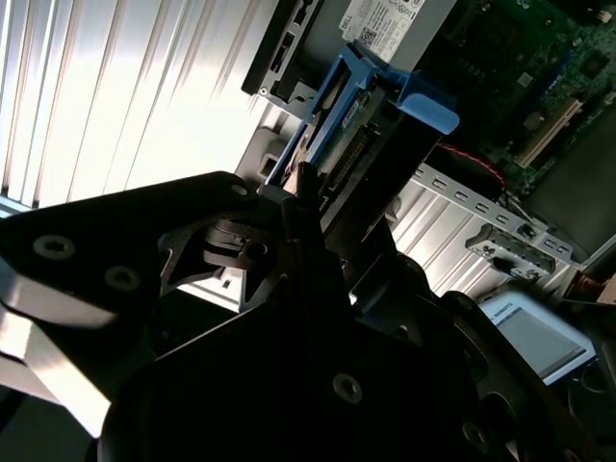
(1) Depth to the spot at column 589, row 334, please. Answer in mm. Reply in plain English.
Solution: The spot at column 589, row 334 sits 561 mm from the camera.
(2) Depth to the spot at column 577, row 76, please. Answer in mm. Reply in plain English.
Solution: The spot at column 577, row 76 sits 398 mm from the camera.
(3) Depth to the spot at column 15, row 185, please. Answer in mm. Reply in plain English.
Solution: The spot at column 15, row 185 sits 492 mm from the camera.
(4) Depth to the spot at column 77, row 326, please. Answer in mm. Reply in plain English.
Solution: The spot at column 77, row 326 sits 66 mm from the camera.
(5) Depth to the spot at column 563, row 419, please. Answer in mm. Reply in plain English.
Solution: The spot at column 563, row 419 sits 92 mm from the camera.
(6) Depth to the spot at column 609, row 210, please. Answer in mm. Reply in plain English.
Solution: The spot at column 609, row 210 sits 371 mm from the camera.
